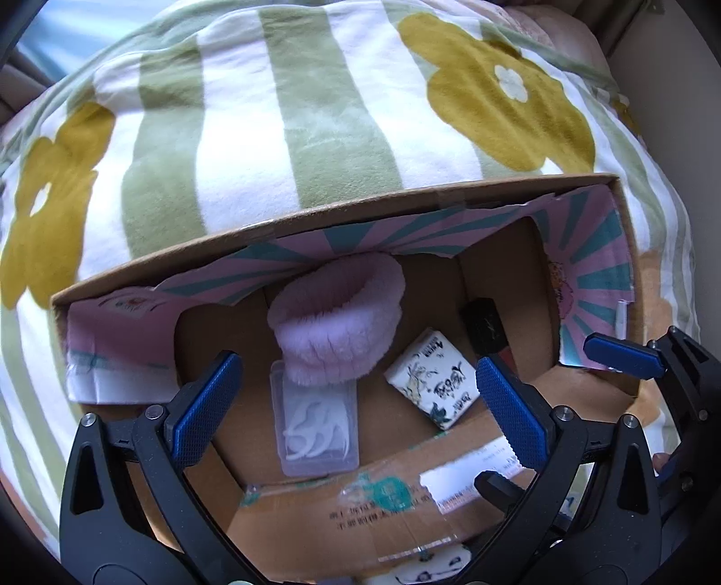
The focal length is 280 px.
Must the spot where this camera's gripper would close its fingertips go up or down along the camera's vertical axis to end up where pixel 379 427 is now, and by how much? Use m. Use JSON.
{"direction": "down", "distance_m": 0.069}

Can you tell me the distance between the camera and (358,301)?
0.134 meters

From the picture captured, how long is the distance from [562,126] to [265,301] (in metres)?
0.358

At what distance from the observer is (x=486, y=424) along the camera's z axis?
0.540ft

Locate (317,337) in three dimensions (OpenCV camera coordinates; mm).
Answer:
(-20, 27, 129)

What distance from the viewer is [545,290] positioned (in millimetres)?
194

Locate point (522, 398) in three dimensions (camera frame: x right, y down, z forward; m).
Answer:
(0.054, 0.039, 0.075)

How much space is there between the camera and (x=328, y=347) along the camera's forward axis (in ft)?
0.425

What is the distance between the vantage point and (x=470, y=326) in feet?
0.571

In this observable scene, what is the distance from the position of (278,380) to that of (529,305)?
7.61 inches

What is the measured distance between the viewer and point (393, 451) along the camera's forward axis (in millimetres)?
173

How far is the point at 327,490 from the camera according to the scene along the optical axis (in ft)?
0.483

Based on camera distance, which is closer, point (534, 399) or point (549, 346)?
point (534, 399)

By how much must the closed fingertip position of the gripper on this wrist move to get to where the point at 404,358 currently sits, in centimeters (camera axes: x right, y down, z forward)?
(2.8, 1.3, 3.2)

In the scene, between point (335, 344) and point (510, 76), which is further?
point (510, 76)

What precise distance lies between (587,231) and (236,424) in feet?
0.923

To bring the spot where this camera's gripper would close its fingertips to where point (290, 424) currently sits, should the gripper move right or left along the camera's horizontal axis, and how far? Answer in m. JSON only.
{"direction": "left", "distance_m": 0.046}

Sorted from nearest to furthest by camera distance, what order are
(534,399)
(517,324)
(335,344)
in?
(534,399)
(335,344)
(517,324)

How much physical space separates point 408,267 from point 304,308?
7.9 cm

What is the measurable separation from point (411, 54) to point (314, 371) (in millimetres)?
296

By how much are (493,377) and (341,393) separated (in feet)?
0.349

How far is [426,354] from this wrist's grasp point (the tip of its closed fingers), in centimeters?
5.1

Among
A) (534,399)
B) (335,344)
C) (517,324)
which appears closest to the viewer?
(534,399)

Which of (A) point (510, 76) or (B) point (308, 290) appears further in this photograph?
(A) point (510, 76)

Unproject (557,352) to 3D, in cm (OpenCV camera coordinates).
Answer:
(17.7, 6.5, 19.6)

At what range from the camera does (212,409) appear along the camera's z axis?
82mm

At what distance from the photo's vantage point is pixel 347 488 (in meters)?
0.145
